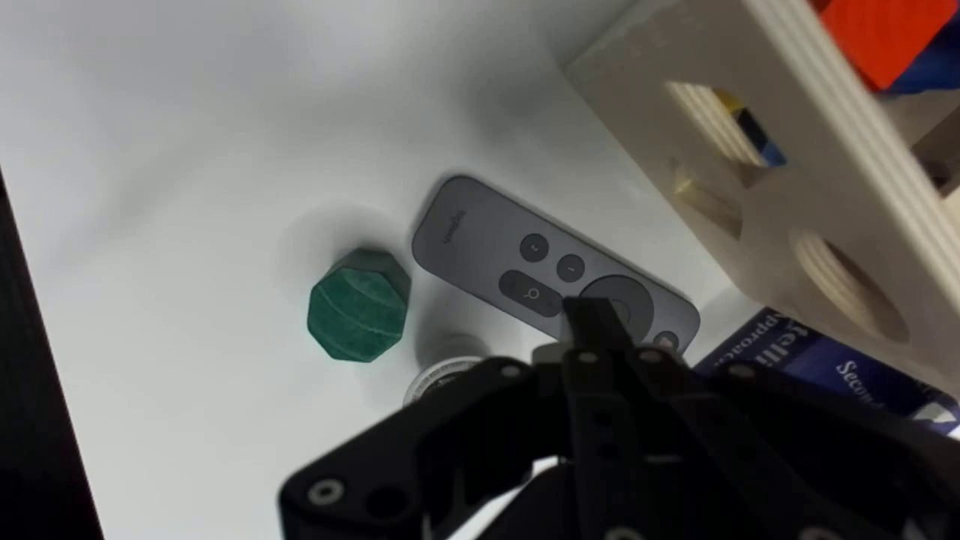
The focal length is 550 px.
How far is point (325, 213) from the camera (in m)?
0.25
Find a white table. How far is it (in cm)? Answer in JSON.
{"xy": [188, 420], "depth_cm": 26.2}
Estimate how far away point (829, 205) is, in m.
0.14
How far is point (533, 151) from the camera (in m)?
0.25
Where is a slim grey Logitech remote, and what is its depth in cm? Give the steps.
Position in the image: (552, 260)
Edge pixels: (529, 325), (578, 235)
Apparent size = sqrt((578 - 529)^2 + (325 - 235)^2) = 102 px
Physical size: about 4.8 cm
Depth = focal length * physical size / apparent size = 550 * 4.8 / 102 = 25.9 cm
